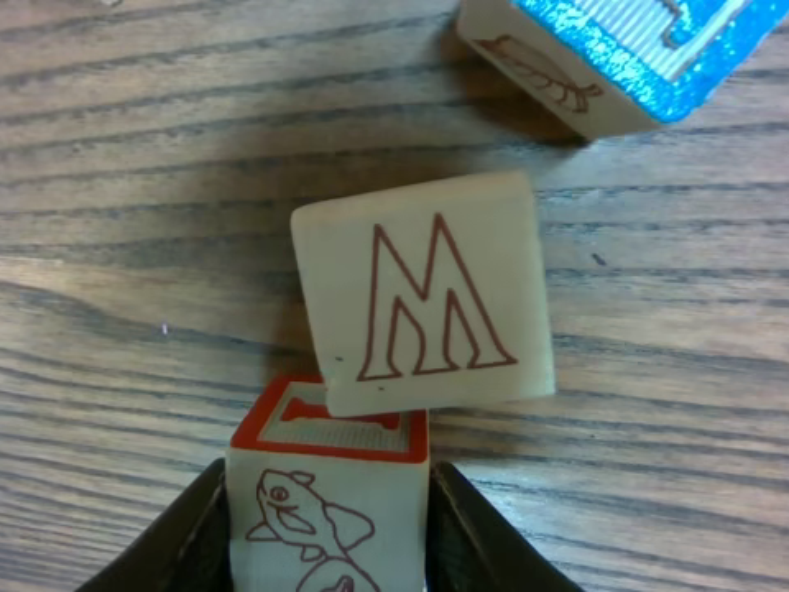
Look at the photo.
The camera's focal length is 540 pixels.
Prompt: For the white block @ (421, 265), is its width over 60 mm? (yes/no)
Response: no

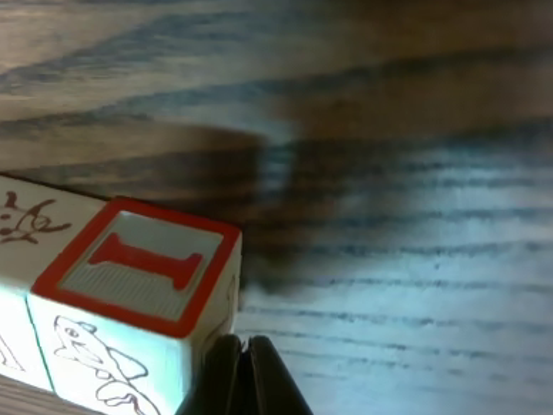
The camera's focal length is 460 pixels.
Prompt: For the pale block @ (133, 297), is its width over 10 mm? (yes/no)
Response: yes

